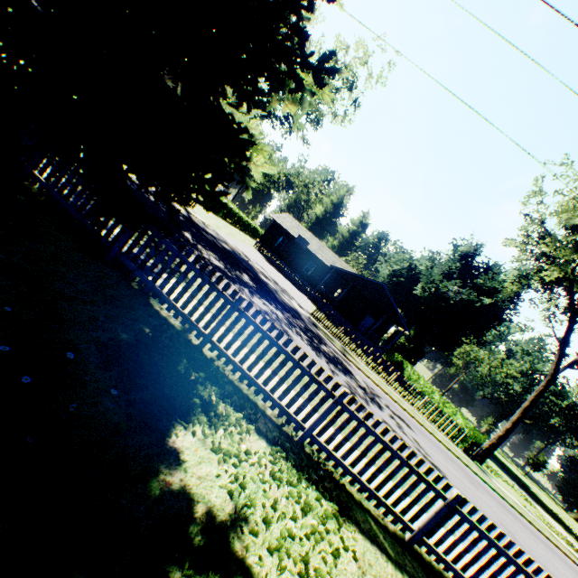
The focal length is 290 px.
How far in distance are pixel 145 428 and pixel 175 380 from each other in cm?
99

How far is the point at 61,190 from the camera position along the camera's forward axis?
5.81 metres

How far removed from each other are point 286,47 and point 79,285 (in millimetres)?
4784

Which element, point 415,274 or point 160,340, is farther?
point 415,274

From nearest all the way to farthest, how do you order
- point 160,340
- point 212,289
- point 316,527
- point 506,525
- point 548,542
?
point 316,527 < point 160,340 < point 212,289 < point 506,525 < point 548,542

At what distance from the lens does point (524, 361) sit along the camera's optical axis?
73.5 metres

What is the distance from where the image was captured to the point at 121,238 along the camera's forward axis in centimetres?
556

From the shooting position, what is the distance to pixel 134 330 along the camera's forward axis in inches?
174

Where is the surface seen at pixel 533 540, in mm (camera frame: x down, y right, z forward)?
(11273, 10949, 12953)

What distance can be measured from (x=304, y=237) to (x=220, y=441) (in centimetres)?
3593

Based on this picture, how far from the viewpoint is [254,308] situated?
36.2ft

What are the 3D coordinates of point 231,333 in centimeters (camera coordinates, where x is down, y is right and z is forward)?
(107, -138, 693)

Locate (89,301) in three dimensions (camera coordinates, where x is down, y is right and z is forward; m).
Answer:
(0.18, -2.92, 4.24)

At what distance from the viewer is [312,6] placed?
220 inches

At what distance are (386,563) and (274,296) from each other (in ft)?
42.6

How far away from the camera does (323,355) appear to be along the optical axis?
13.1 meters

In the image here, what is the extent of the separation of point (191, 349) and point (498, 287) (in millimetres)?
46843

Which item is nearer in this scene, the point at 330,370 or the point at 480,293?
the point at 330,370

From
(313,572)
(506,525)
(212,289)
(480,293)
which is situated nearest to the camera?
(313,572)

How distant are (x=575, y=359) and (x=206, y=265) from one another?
28.3 m

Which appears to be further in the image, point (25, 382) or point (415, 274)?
point (415, 274)

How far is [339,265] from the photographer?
38.6 meters

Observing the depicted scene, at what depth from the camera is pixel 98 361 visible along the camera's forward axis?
3.43m
